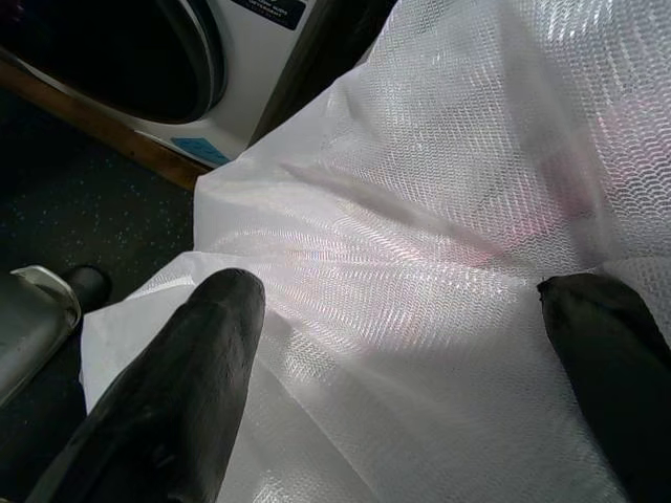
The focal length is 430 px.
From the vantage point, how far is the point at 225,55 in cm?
36.7

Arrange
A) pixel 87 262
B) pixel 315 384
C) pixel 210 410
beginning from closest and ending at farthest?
pixel 210 410, pixel 315 384, pixel 87 262

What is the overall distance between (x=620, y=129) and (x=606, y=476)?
63 millimetres

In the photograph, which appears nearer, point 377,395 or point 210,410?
point 210,410

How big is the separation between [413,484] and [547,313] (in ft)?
0.152

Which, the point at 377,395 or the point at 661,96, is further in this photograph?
the point at 377,395

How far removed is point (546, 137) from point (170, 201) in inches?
25.89

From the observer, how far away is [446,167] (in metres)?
0.110

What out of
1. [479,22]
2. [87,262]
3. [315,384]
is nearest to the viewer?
[479,22]

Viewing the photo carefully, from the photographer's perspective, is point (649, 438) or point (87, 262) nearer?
point (649, 438)

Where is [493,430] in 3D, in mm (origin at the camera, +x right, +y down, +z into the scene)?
(34, 39, 90)

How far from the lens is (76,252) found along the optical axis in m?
0.620

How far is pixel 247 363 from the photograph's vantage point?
8.7cm

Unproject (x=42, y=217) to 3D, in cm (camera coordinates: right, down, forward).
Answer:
(-43.0, -4.5, 61.2)

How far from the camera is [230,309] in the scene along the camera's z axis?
0.078m

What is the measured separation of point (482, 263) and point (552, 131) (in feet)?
0.124

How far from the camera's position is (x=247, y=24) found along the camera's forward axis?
320 mm

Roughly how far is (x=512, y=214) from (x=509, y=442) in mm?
52

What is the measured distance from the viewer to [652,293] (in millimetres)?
76

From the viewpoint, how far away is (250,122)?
493 mm

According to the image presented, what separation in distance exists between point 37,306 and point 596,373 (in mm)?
332

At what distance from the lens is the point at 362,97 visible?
0.435ft

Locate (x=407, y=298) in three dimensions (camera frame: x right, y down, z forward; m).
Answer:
(0.020, 0.014, 0.118)
